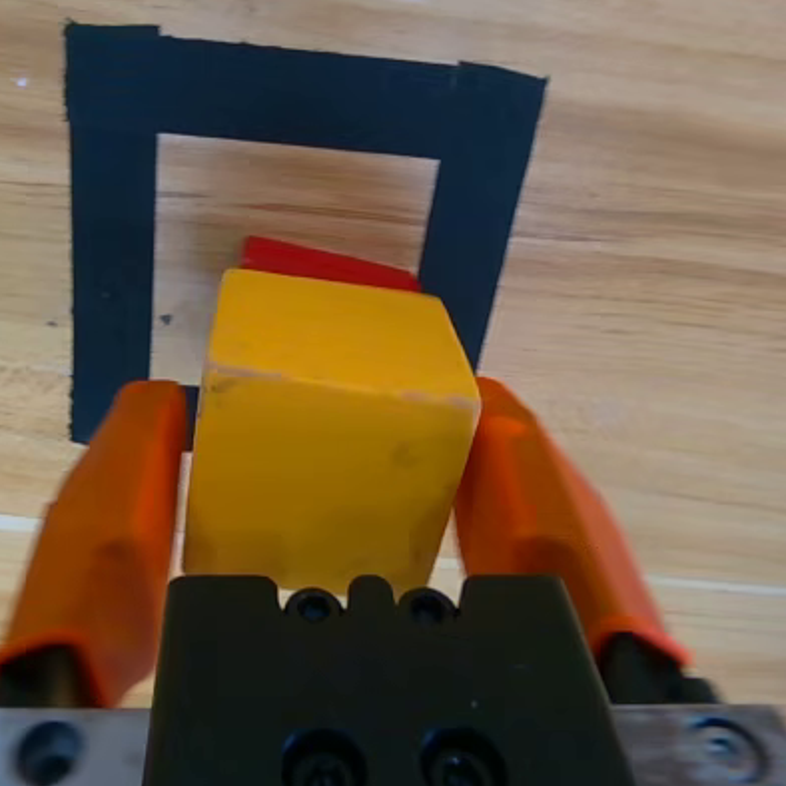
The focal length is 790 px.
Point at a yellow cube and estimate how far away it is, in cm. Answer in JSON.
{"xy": [332, 435], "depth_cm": 12.0}
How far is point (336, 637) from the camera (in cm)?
7.8
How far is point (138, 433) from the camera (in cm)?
12.6
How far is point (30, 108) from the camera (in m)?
0.170
